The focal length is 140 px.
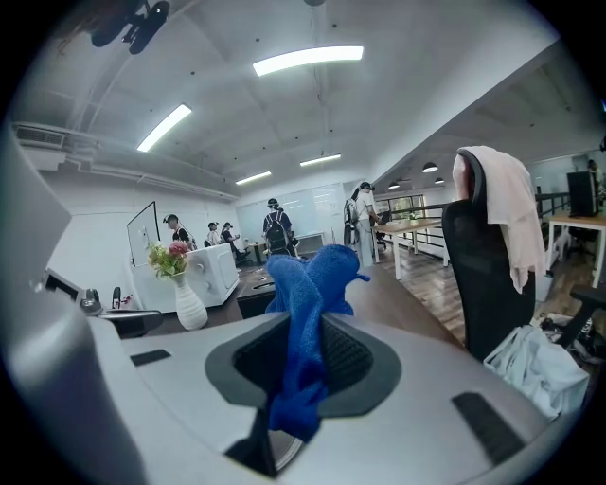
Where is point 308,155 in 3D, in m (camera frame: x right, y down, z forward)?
(0.126, -3.105, 4.704)

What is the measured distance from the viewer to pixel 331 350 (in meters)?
0.083

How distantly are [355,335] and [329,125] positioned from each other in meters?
4.772

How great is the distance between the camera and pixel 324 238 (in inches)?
199.57

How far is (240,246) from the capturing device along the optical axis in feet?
16.766

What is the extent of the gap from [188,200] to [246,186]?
2302 mm

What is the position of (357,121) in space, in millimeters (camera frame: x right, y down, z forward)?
(1502, -3428, 3233)

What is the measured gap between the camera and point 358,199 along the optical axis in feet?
7.673

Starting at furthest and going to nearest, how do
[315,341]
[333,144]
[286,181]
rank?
[286,181] > [333,144] > [315,341]

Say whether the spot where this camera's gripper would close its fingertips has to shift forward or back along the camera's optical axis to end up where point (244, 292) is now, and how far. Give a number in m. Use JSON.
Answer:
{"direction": "forward", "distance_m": 0.322}

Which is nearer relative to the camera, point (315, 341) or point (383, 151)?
point (315, 341)

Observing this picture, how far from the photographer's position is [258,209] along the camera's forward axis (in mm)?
5239

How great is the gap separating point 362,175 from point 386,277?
5.408 metres

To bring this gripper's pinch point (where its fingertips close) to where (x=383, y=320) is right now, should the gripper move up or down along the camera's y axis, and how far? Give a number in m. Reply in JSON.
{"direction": "down", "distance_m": 0.146}

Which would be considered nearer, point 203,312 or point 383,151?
point 203,312

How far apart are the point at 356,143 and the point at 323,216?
9.692 ft

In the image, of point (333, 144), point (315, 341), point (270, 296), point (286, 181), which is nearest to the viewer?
point (315, 341)

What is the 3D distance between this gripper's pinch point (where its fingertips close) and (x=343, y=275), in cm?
4.7

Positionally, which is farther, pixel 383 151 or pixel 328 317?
pixel 383 151

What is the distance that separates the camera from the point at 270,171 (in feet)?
15.526

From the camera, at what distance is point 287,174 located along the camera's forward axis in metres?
5.159

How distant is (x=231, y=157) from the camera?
157.65 inches

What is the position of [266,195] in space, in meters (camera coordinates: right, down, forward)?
(-1.465, -1.779, 5.251)

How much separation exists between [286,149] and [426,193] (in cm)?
512.0

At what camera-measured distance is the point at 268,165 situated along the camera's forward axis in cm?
497.1

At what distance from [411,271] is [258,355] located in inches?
108.28

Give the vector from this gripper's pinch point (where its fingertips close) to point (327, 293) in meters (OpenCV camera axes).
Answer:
(0.024, -0.013, 0.001)
